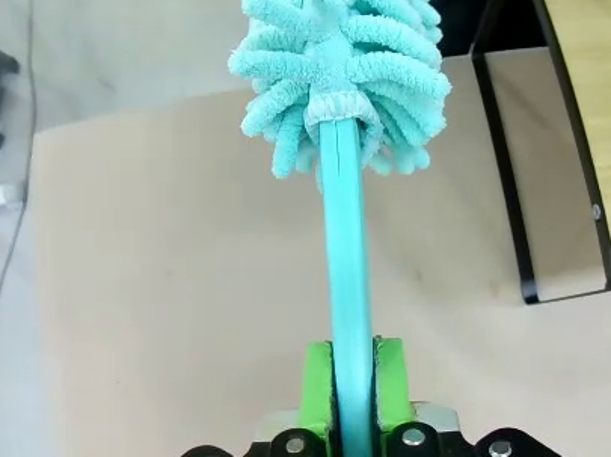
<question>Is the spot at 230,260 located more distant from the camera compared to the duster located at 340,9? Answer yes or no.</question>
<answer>Yes.</answer>
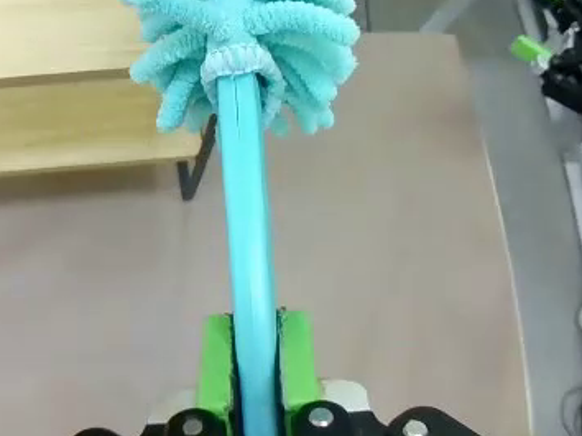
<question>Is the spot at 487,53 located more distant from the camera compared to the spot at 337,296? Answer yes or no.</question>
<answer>Yes.</answer>
